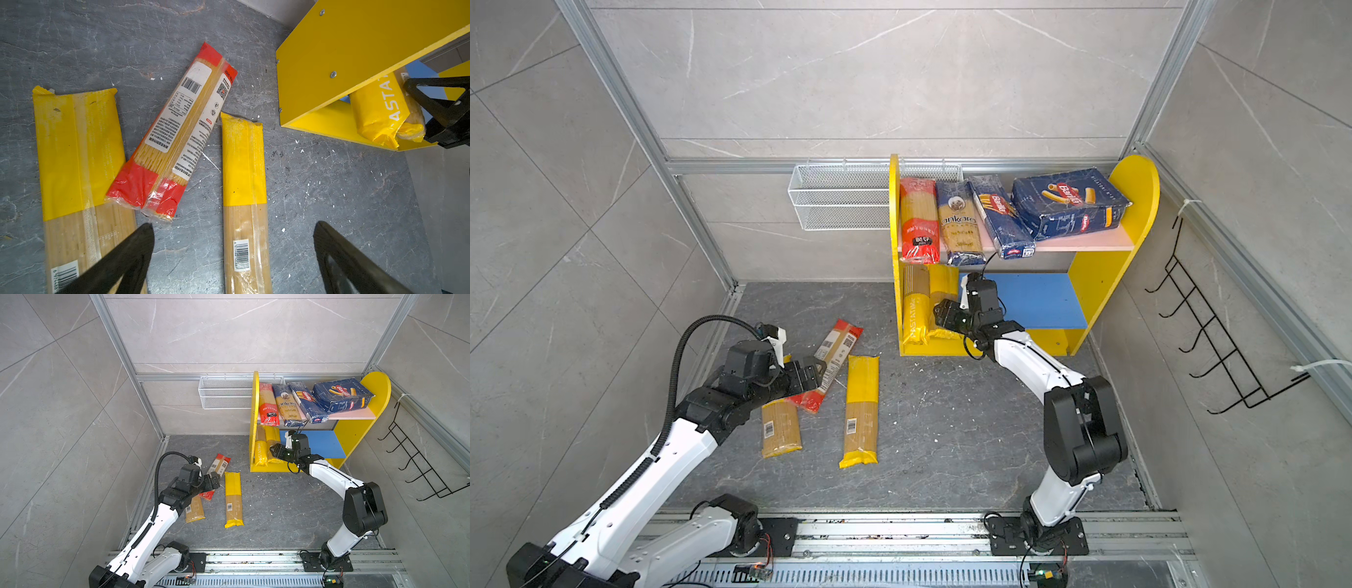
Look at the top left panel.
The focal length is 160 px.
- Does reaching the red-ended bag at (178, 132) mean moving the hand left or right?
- From the hand's current position, the red-ended bag at (178, 132) is to the left.
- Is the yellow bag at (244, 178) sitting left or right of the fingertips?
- From the hand's current position, the yellow bag at (244, 178) is to the right.
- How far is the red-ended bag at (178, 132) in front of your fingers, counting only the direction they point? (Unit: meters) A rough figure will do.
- In the pointing direction, the distance still to close between the jaws and the red-ended bag at (178, 132) is 0.17 m.
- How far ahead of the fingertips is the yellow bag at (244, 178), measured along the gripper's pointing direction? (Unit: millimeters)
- The along-axis distance from the fingertips to the yellow bag at (244, 178) works out to 165 mm.
